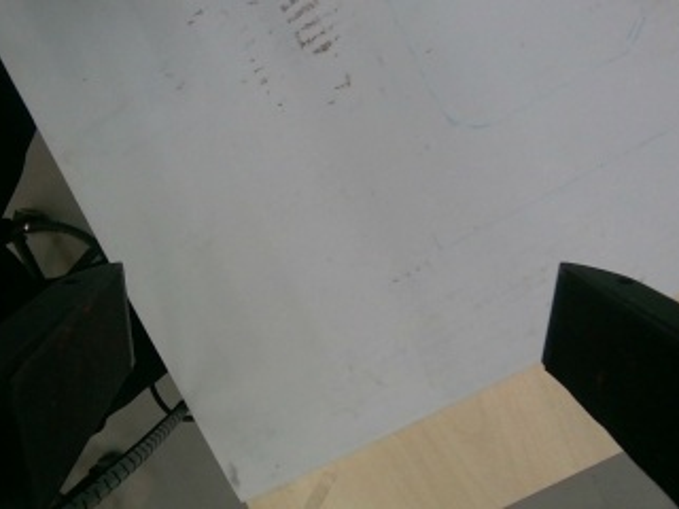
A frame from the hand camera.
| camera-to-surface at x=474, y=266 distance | 39 centimeters. |
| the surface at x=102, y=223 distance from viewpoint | 37 centimeters. |
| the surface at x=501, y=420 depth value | 42 centimeters. |
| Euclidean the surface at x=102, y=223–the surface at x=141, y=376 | 20 centimeters. |
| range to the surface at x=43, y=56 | 35 centimeters. |
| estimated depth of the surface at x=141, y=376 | 49 centimeters. |
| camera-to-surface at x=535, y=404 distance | 43 centimeters. |
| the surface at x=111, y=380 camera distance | 8 centimeters. |
